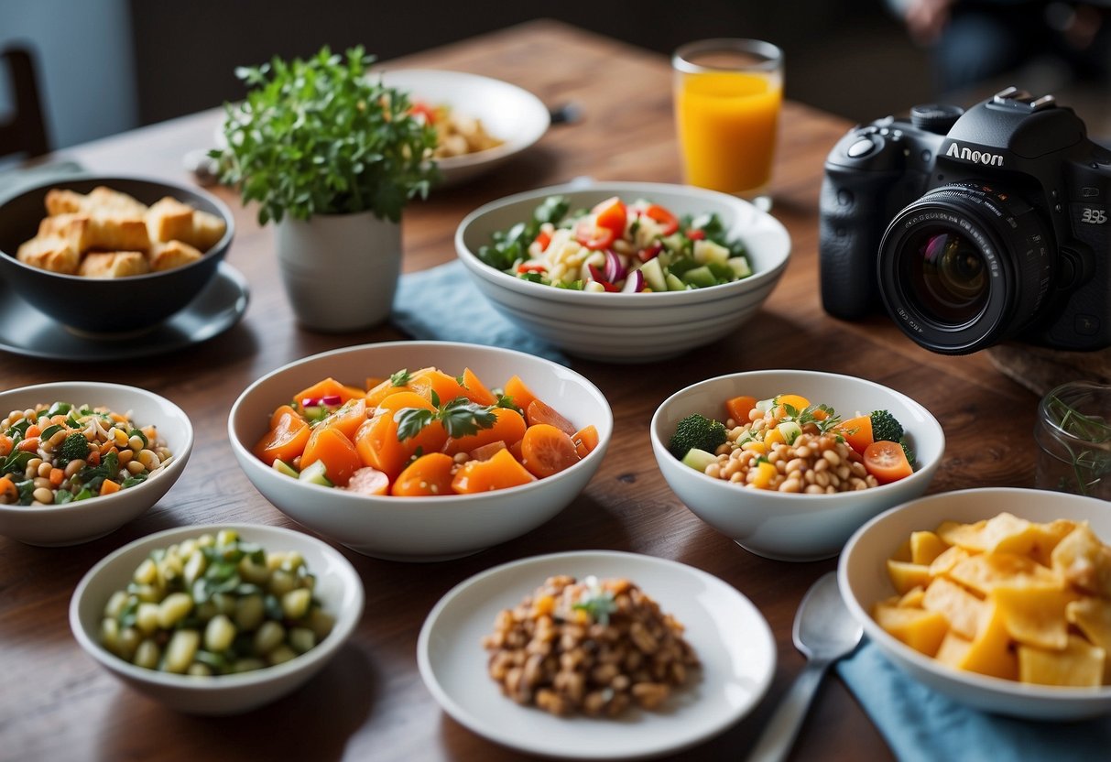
Checking the white bowl of green vegetables at (626, 266) against the white bowl at (421, 515), the farther from the camera turns out to be the white bowl of green vegetables.
From the viewpoint of this photo, the cooked lentil grain dish at (794, 445) is 85.8 centimeters away.
In this image, the depth of the white bowl of orange vegetables at (421, 444) is roughly 86.0 centimeters.
The Euclidean distance from the white bowl of green vegetables at (626, 266) to the cooked lentil grain dish at (794, 445) measures 22.6 centimeters.
